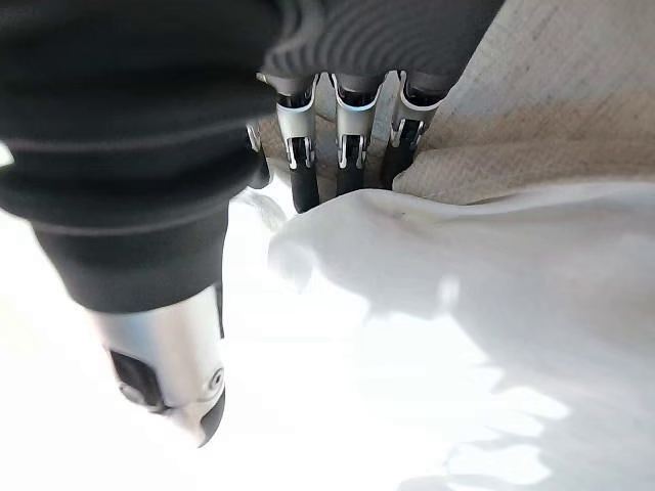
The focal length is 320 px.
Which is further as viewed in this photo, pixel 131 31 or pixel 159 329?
pixel 159 329

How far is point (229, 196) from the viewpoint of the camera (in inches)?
2.43

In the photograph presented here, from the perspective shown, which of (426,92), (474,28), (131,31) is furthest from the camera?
(426,92)

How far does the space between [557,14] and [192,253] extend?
14.7 centimetres

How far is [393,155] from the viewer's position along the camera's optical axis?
0.411 ft

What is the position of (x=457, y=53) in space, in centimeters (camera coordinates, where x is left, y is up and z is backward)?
(-3.2, 4.5, -7.0)

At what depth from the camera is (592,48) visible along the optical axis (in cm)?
11.2

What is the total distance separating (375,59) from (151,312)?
0.232 feet

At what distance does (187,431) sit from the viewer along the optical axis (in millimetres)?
88

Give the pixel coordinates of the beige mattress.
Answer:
(573, 82)

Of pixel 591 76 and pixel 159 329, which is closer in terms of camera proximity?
pixel 159 329

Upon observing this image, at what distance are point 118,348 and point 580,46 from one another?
0.567ft

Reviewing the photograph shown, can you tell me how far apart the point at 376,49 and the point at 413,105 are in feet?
0.140

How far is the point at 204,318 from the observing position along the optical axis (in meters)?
0.073

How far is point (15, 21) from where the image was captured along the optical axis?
0.039m

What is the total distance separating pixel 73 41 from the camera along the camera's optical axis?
0.040 meters

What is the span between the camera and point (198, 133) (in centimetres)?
5.3

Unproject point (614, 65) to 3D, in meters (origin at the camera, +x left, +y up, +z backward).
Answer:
(-0.107, 0.069, -0.112)
